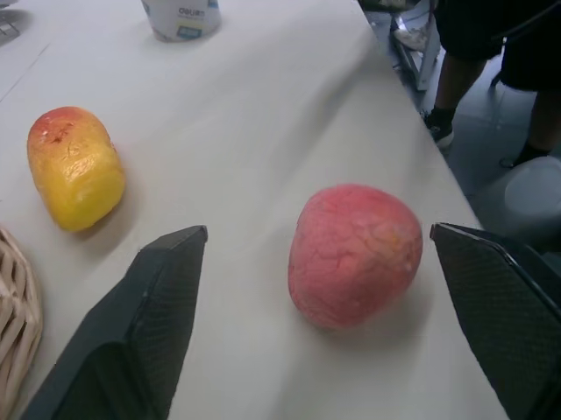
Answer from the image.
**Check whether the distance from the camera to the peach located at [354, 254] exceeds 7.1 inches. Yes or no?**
no

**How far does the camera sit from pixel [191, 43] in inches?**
Approximately 14.8 inches.

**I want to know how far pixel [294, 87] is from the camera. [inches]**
Estimated at 11.7 inches.

